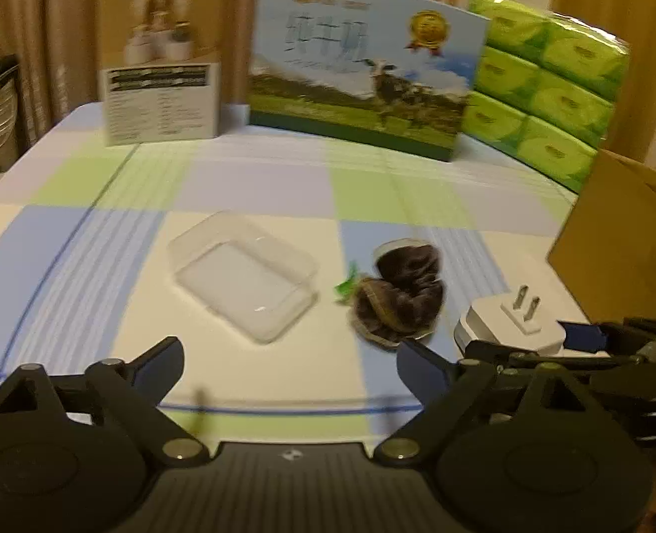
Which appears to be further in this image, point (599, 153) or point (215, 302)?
point (599, 153)

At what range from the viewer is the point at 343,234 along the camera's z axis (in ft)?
1.02

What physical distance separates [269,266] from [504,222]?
269 millimetres

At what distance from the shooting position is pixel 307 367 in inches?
8.29

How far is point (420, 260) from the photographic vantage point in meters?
0.23

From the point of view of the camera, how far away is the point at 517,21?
0.42 metres

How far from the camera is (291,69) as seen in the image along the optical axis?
40.0 centimetres

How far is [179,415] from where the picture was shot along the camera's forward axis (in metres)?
0.17

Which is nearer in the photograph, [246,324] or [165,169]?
[246,324]

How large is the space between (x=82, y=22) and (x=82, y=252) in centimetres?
125.4

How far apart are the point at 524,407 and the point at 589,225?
0.961ft

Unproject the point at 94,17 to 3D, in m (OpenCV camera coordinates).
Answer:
(-0.803, -0.881, 0.900)

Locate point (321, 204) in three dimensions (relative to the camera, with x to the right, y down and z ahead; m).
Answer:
(-0.006, -0.057, 0.338)

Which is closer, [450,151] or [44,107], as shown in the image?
[450,151]

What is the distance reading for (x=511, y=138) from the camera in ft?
1.75

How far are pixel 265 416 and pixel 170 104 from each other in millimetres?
340

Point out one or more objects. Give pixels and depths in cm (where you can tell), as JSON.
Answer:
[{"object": "clear tray", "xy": [244, 276]}, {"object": "bench", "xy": [53, 254], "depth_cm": 22.8}]

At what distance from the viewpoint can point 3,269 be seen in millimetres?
203
